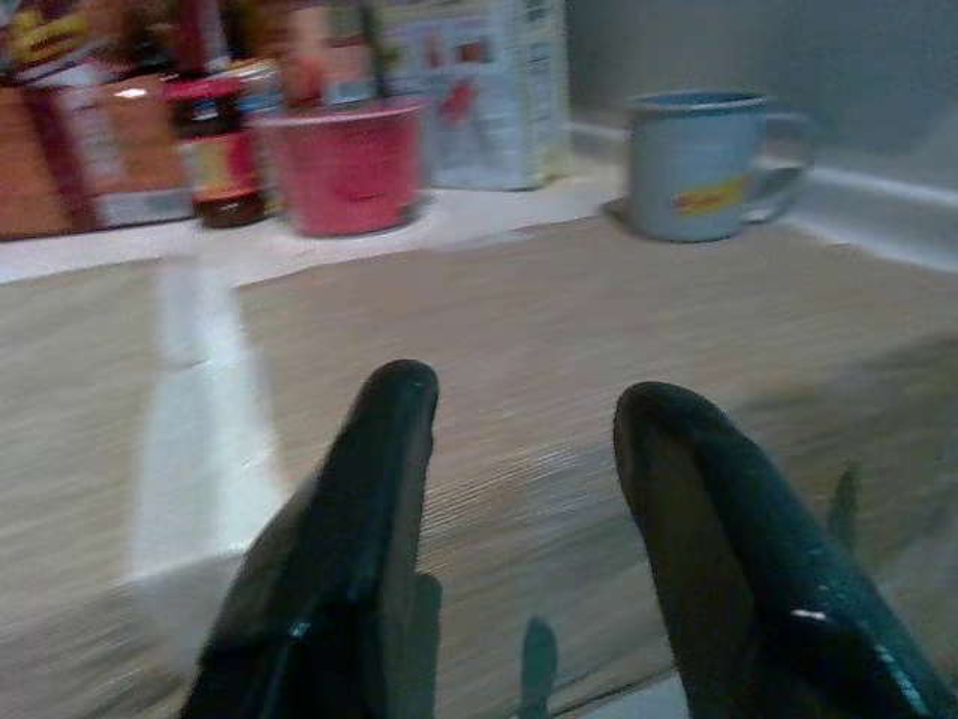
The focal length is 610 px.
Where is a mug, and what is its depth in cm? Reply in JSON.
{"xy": [702, 167], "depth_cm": 35.6}
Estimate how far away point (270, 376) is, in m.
0.264
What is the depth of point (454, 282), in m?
0.349
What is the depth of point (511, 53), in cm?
46.9
